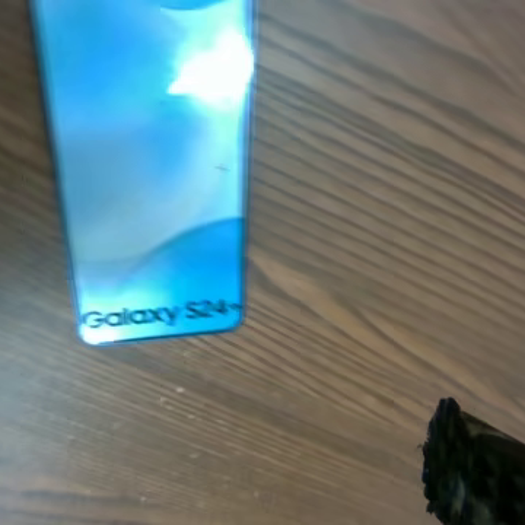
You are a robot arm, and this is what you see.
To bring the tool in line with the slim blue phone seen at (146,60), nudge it left.
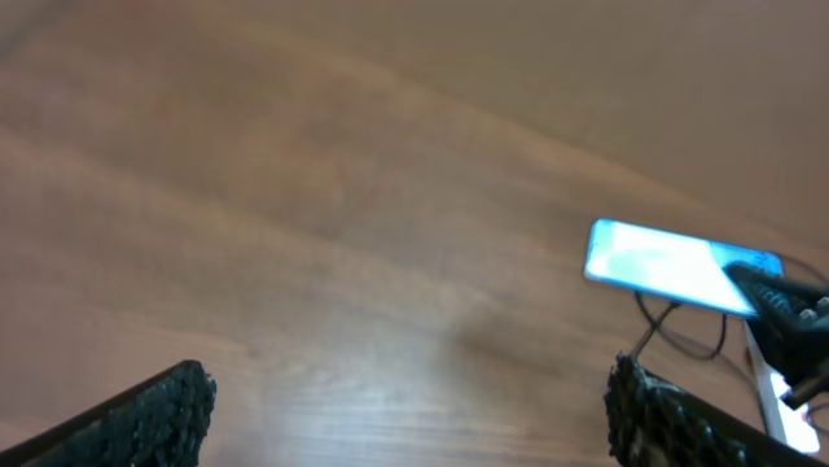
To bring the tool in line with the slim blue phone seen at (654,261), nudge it right.
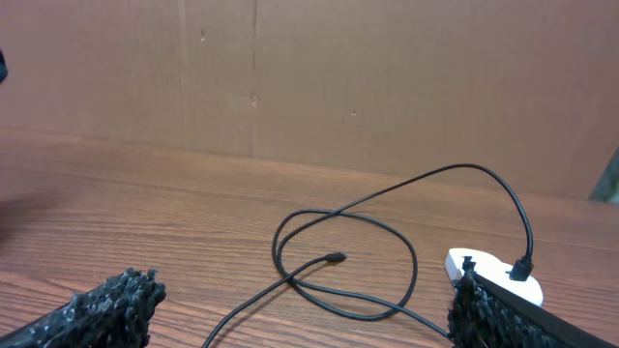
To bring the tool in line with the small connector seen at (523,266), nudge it right.
